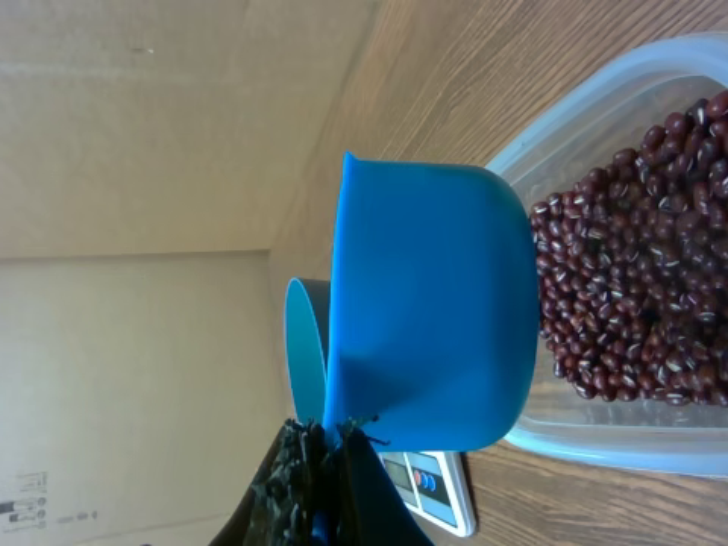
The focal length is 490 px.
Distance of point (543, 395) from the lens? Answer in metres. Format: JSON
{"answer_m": 0.290}
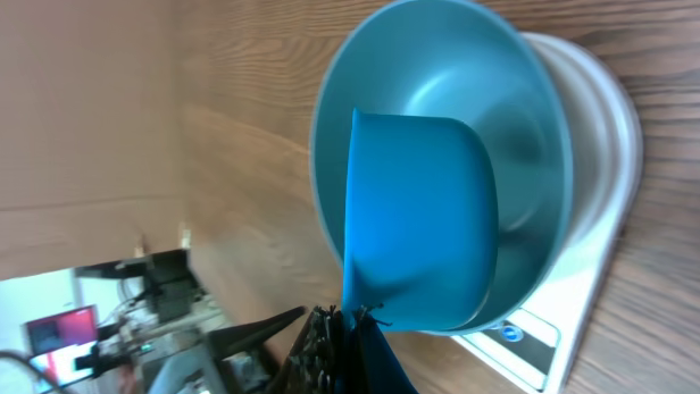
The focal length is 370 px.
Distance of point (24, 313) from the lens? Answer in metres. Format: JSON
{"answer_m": 2.330}
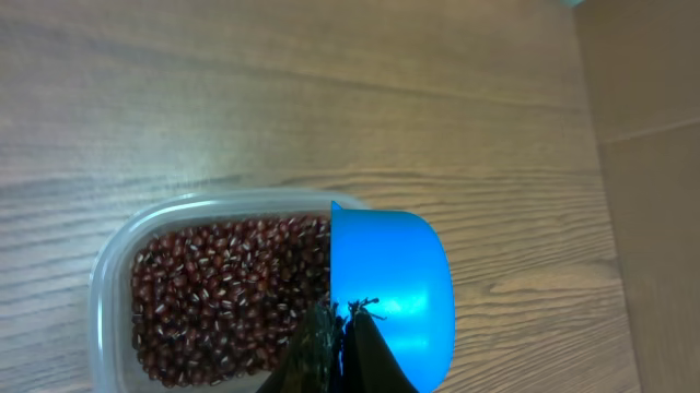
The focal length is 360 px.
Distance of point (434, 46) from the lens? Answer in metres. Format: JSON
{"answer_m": 0.369}
